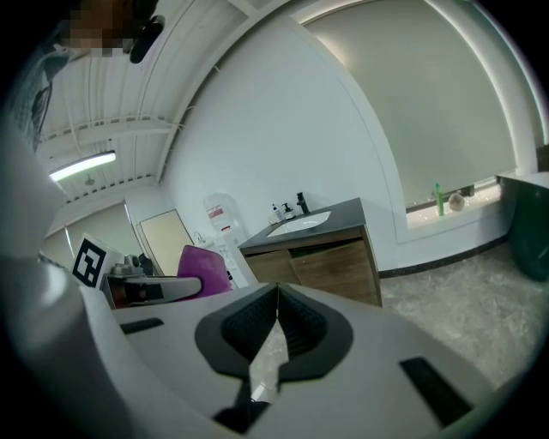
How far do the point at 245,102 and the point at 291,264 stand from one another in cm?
148.9

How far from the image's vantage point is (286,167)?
104.7 cm

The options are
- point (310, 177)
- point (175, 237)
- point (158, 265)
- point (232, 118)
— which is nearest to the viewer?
point (310, 177)

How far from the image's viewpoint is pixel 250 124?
1059 millimetres

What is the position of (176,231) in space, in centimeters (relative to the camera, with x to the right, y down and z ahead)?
(-244.7, 28.4, 271.6)

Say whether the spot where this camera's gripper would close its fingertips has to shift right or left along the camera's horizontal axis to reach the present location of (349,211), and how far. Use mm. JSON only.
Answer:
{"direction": "right", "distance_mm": 412}

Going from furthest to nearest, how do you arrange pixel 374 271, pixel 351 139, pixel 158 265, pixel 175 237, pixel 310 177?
pixel 175 237, pixel 158 265, pixel 310 177, pixel 351 139, pixel 374 271

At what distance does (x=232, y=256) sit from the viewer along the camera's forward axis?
143.1 centimetres

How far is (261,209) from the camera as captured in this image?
133.8cm

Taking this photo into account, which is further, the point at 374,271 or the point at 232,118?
the point at 232,118

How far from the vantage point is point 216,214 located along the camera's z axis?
146.1 centimetres

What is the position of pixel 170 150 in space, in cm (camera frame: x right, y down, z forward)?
(-225.2, -147.6, 211.0)

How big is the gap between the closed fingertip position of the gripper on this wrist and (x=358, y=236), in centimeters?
52.3

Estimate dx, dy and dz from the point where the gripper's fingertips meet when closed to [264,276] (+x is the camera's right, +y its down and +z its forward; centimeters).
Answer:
(-7.5, 36.2, 78.6)

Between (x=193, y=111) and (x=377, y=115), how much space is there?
89.56 inches

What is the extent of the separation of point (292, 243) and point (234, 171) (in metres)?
1.10

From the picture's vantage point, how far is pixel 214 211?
1455 millimetres

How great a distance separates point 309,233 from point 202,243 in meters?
2.25

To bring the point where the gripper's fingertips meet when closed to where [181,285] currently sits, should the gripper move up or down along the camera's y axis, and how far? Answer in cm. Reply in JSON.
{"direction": "down", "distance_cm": 3.4}

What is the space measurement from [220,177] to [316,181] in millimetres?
1179

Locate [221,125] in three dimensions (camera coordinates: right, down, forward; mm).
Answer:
(-621, -1080, 1230)

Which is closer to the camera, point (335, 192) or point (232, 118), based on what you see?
point (335, 192)

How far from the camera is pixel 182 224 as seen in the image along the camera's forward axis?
111.83 inches

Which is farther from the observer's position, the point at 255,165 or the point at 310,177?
the point at 255,165

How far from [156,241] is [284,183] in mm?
3232

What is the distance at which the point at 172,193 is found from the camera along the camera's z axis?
8.575 ft

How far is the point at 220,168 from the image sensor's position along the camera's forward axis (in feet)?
4.76
